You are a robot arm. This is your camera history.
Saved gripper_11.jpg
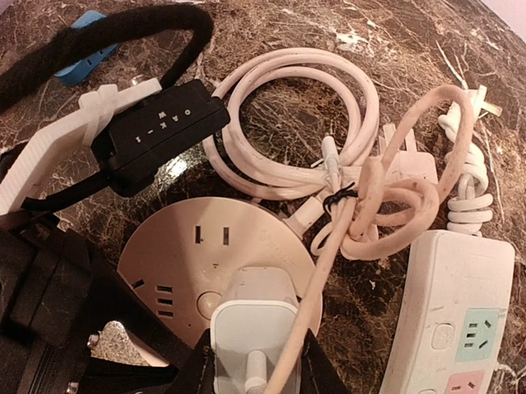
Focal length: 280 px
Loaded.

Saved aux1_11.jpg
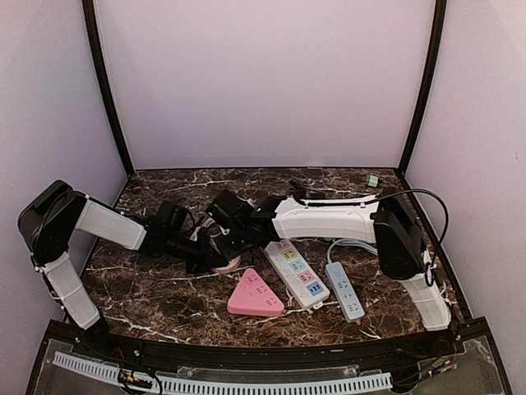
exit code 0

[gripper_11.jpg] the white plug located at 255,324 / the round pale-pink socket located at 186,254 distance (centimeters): 6
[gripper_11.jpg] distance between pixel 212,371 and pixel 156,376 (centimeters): 5
